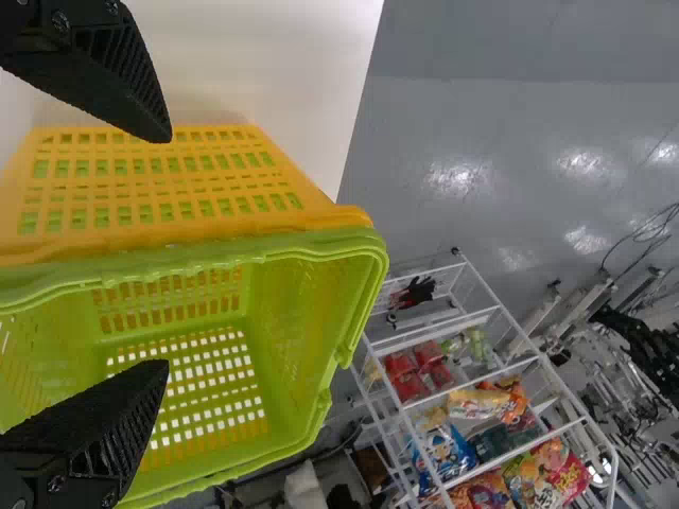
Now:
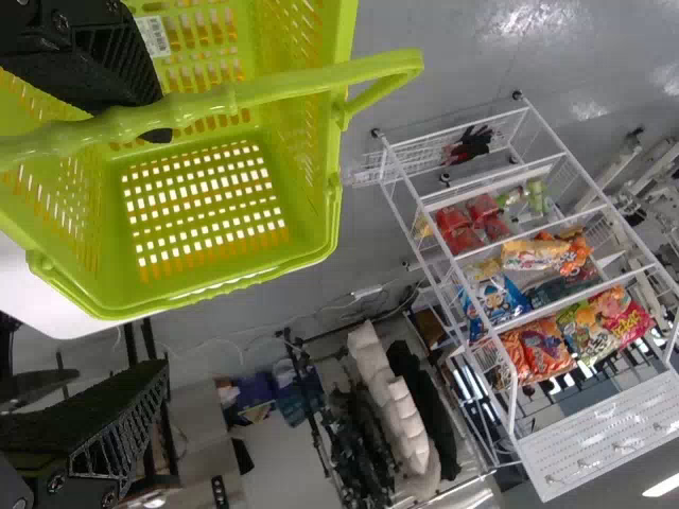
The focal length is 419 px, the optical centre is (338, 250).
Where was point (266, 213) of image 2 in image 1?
[247, 403]
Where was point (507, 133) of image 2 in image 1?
[448, 282]
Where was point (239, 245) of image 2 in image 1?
[218, 436]
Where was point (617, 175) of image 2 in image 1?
[543, 319]
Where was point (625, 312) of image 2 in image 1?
[565, 465]
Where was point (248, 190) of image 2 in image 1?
[231, 377]
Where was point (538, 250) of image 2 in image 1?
[481, 400]
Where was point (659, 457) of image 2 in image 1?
out of view
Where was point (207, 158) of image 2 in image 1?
[194, 343]
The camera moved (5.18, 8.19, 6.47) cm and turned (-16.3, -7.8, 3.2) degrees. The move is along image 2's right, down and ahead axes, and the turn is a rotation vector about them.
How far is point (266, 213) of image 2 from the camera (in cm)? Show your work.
Same point in image 1: (247, 403)
Lens distortion: small
Corrected for the turn = (247, 403) rotated by (16.3, 7.8, -3.2) degrees = (314, 279)
Disparity in y = 279 - 213 = 66 px
Pixels from centre = 279 - 250 = 29 px
Depth = (focal length · move down - pixels from centre · move ahead) / disparity = (419 · 8.19 - 29 · 6.47) / 66 = (3431.61 - 187.63) / 66 = 3243.98 / 66 = 49.2 cm
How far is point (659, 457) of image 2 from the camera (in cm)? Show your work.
Same point in image 1: out of view, so can't triangulate
Depth by eye ≈ 583.8 cm
